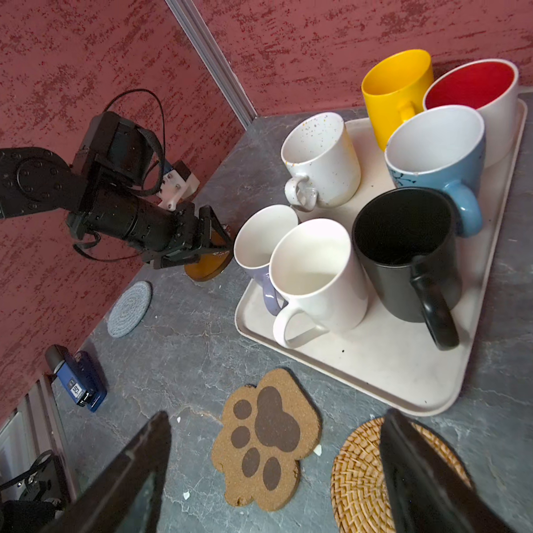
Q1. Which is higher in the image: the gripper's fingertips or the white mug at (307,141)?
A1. the white mug at (307,141)

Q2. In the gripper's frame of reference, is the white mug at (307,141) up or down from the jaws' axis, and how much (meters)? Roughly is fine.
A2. up 0.03 m

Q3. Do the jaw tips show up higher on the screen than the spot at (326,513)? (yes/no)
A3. yes

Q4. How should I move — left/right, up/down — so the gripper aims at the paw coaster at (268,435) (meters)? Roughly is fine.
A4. right 0.00 m; down 0.20 m

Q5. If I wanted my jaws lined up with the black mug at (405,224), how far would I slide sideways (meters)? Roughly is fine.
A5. right 0.14 m

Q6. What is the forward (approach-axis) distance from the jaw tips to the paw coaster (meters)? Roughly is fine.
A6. roughly 0.14 m

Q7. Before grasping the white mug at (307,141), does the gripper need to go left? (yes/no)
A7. no

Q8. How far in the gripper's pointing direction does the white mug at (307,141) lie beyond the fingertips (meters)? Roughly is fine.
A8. roughly 0.40 m

